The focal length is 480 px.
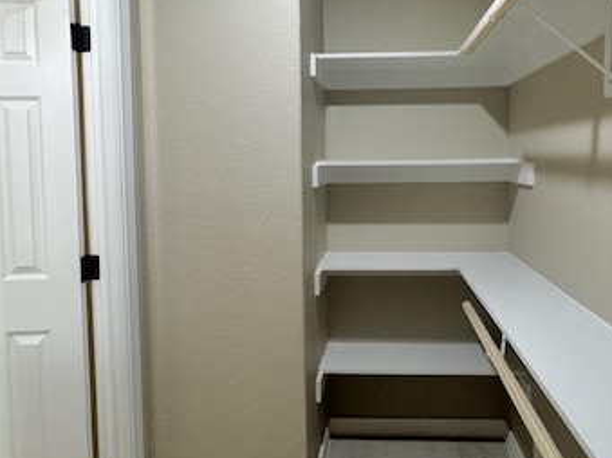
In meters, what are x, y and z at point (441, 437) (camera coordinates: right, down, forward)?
(0.70, 1.03, 2.44)

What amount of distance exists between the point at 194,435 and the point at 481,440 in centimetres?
140

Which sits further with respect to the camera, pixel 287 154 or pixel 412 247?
pixel 412 247

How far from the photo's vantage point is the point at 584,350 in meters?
1.09

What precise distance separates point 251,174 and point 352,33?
0.98 metres

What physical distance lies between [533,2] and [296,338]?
53.6 inches

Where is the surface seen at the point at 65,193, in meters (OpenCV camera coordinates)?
(-0.80, -0.13, 1.72)

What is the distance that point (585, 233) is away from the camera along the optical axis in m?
1.33

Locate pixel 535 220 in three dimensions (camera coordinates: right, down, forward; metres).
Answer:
(0.92, -0.04, 1.79)

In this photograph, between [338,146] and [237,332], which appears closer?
[237,332]

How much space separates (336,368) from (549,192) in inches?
45.5

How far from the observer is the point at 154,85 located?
70.0 inches

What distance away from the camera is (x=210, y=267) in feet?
6.05

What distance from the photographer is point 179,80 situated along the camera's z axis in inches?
69.3

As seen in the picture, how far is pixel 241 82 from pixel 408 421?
1.84 meters

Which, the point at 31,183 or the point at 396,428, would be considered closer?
the point at 31,183

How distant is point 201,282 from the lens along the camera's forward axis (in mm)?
1860

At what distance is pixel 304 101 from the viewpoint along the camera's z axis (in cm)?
176

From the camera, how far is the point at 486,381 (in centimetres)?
239

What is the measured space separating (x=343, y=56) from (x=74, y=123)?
102 centimetres

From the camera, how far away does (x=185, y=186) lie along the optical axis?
5.95 ft
